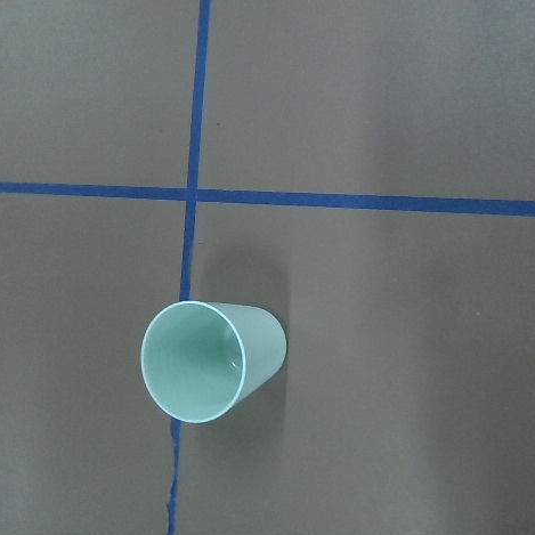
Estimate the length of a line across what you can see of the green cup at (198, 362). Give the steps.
Actual size ≈ 9.1 cm
Edges: (140, 358), (277, 368)
Size in pixels = sqrt((277 - 140)^2 + (368 - 358)^2) = 137 px
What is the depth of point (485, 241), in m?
0.352
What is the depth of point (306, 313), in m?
0.395
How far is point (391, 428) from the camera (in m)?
0.375
